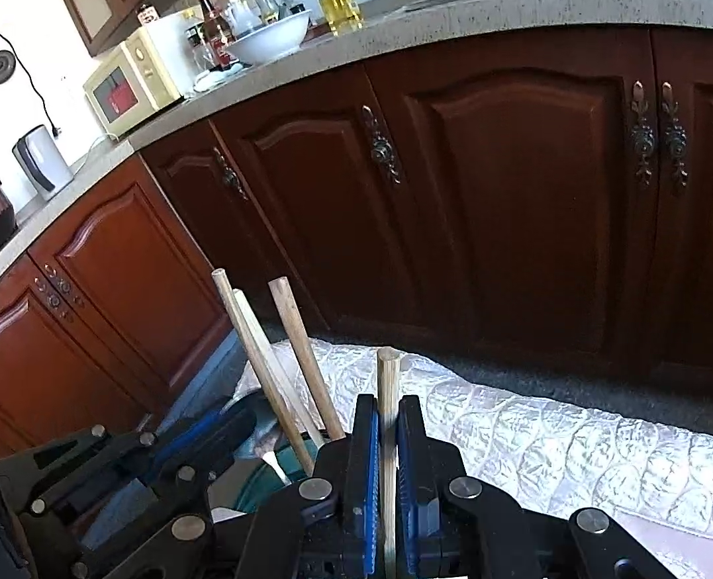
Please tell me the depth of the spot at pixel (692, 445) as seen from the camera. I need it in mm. 176 mm
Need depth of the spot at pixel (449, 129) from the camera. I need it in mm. 543 mm
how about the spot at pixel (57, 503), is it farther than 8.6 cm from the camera Yep
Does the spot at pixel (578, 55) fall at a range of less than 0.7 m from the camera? Yep
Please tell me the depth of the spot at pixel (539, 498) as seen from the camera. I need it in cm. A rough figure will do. 22 cm
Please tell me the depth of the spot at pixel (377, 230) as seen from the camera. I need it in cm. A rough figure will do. 77 cm
